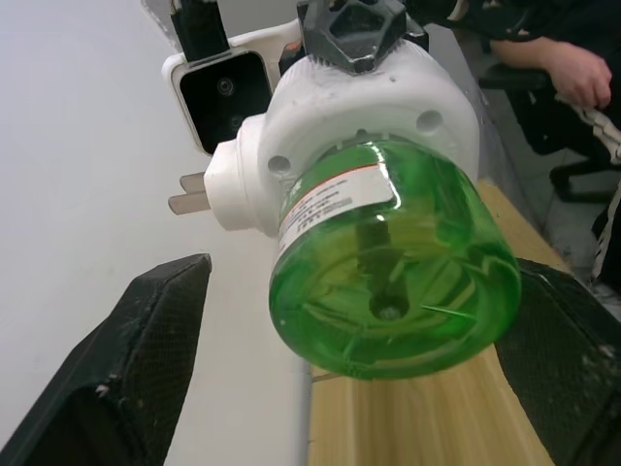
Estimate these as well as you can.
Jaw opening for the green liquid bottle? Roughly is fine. I'd put it at 4 centimetres.
